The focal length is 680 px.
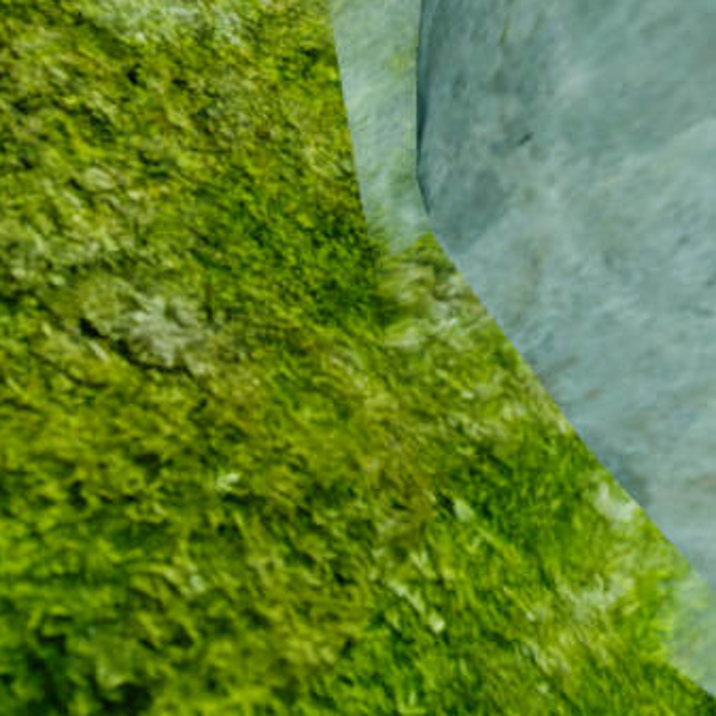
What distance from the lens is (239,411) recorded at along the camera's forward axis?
62 centimetres

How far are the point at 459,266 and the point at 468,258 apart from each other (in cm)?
1

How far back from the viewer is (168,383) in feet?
1.95

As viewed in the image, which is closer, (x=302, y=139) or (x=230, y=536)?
(x=230, y=536)

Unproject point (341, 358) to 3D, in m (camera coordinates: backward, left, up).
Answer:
(-0.71, 0.02, 0.00)

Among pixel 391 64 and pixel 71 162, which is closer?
pixel 71 162

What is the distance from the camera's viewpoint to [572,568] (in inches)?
28.7

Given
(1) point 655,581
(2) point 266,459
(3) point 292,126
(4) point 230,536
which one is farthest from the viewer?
(3) point 292,126

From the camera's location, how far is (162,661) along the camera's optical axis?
1.64 feet

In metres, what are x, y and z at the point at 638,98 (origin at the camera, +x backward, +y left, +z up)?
(-0.60, -0.24, 0.23)

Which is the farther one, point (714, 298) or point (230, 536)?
point (714, 298)

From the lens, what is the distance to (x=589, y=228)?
2.18 feet

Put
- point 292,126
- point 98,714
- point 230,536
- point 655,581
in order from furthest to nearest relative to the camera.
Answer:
point 292,126, point 655,581, point 230,536, point 98,714

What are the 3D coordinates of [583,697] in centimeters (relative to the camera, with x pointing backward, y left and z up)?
(-67, -21, -32)

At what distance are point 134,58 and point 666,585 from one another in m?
0.80

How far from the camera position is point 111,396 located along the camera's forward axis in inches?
22.3

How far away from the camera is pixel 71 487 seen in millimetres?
527

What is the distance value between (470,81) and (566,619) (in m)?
0.56

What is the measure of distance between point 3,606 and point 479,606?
1.33 ft

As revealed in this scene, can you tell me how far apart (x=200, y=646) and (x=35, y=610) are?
122mm

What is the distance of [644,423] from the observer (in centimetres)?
71

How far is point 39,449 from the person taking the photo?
0.53 m

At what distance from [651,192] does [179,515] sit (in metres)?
0.50
